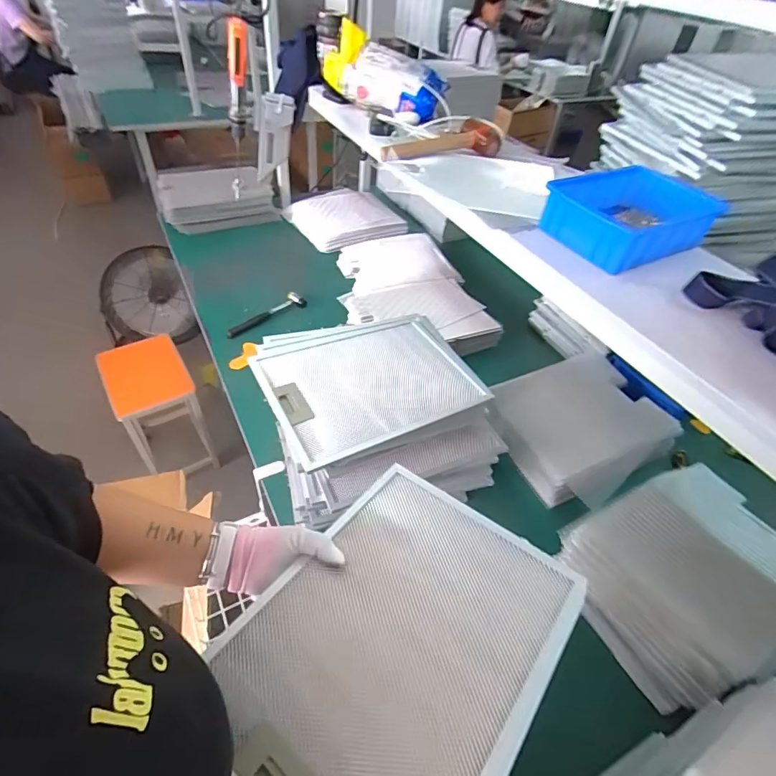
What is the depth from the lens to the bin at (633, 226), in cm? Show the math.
Opposite edges: (542, 231), (725, 202)
Real size across the line of sight: about 29.6 cm
Size in pixels = sqrt((725 - 542)^2 + (231 - 202)^2) = 185 px
Focal length: about 450 px
Depth = focal length * real size / size in pixels = 450 * 29.6 / 185 = 72.0 cm
